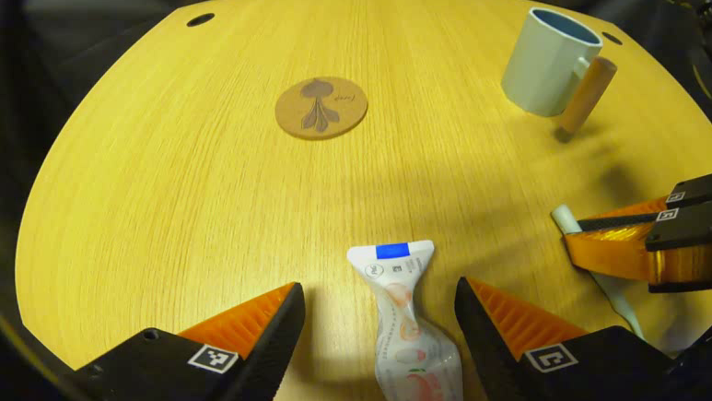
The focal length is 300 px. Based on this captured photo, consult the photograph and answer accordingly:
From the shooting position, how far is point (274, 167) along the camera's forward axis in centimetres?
21.8

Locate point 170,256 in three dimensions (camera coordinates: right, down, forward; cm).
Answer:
(-13.4, 5.0, 18.1)

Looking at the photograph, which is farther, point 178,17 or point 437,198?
point 178,17

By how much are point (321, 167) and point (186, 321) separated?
0.528 ft

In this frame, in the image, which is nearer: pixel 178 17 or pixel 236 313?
pixel 236 313

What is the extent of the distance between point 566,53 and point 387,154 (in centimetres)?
17.8

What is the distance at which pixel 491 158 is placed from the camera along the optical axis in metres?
0.214

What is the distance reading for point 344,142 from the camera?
0.227m

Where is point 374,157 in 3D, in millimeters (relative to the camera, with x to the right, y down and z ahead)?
(14, -37, 218)

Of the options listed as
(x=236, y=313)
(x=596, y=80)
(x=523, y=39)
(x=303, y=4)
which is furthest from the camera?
(x=303, y=4)

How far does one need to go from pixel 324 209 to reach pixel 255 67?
0.221 metres

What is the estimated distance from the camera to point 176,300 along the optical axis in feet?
0.542

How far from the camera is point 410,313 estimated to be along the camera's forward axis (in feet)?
0.458

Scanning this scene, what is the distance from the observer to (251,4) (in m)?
0.407

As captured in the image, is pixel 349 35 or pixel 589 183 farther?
pixel 349 35

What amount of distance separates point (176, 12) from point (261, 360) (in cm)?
71.8

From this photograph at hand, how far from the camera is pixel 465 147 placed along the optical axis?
0.219 meters

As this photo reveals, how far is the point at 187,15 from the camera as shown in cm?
40.8

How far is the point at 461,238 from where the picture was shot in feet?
0.598

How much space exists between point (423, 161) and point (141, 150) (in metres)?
0.266

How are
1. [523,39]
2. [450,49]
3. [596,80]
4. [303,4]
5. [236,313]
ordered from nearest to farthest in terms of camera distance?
[236,313]
[596,80]
[523,39]
[450,49]
[303,4]

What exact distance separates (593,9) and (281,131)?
806mm

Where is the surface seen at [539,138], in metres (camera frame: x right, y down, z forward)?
(0.164, -0.059, 0.222)
